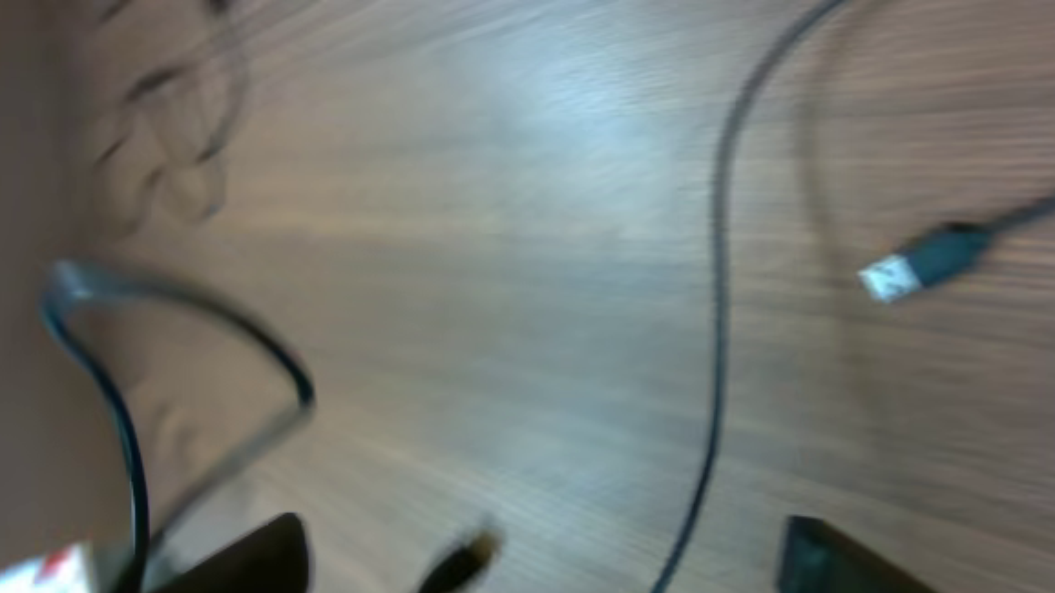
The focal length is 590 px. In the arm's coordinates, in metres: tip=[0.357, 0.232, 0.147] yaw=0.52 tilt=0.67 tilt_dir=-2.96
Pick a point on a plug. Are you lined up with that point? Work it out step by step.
Plug: pixel (944, 252)
Going straight down, the gripper lands at: (809, 348)
Offset right in the picture: about 0.037 m
Offset up in the picture: about 0.039 m
Picture right, in the arm's axes = (cos(yaw), sin(yaw)) = (cos(0.52), sin(0.52)) = (0.868, 0.497)
Picture up, in the arm's axes = (-sin(yaw), cos(yaw)) = (-0.497, 0.868)
Move = offset right * picture right + offset up * picture up = 0.037 * (0.868, 0.497) + 0.039 * (-0.497, 0.868) = (0.013, 0.052) m
Target = tip + move = (0.357, 0.232) + (0.013, 0.052) = (0.370, 0.284) m
Length of the move = sqrt(0.013^2 + 0.052^2) = 0.054 m
Lined up (within 0.02 m)? 0.054 >= 0.02, so no
